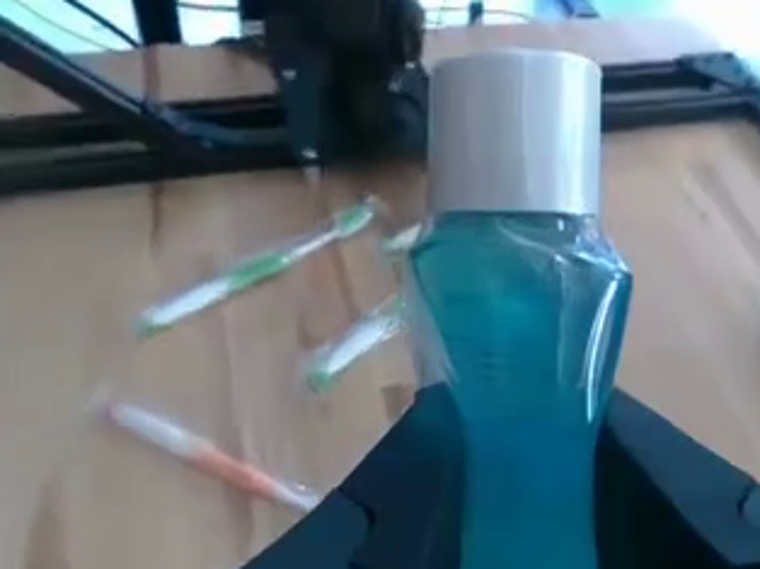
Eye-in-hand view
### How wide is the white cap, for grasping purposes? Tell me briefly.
About 0.9 inches across.

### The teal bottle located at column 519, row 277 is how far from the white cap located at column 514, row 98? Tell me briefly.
Around 0.9 inches.

